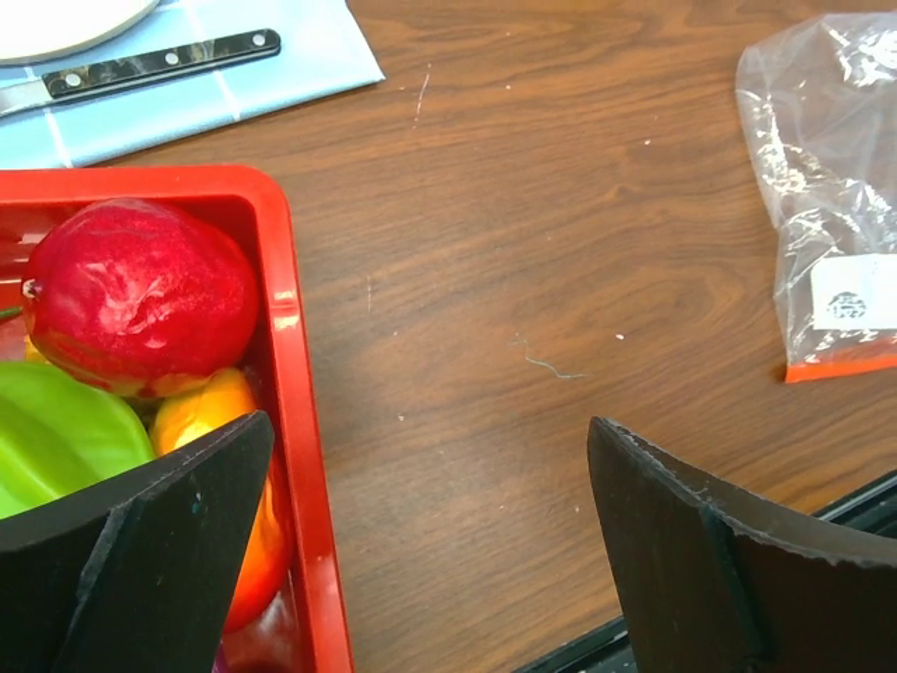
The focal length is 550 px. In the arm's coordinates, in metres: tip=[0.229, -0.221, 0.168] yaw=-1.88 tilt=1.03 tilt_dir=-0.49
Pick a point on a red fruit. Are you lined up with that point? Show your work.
Red fruit: at (142, 295)
Going straight down, the gripper lands at: (357, 430)
Gap right in the picture ≈ -0.085 m
Gap up in the picture ≈ 0.044 m
Picture right, in the arm's axes = (cos(yaw), sin(yaw)) = (cos(-1.88), sin(-1.88)) = (-0.304, -0.953)
Picture up, in the arm's axes = (-sin(yaw), cos(yaw)) = (0.953, -0.304)
Move = gap right * picture right + gap up * picture up = -0.085 * (-0.304, -0.953) + 0.044 * (0.953, -0.304) = (0.068, 0.068) m
Goal = tip + move = (0.229, -0.221) + (0.068, 0.068) = (0.297, -0.153) m
Length of the move = sqrt(0.068^2 + 0.068^2) = 0.096 m
Lined up (within 0.02 m)? 0.096 >= 0.02, so no
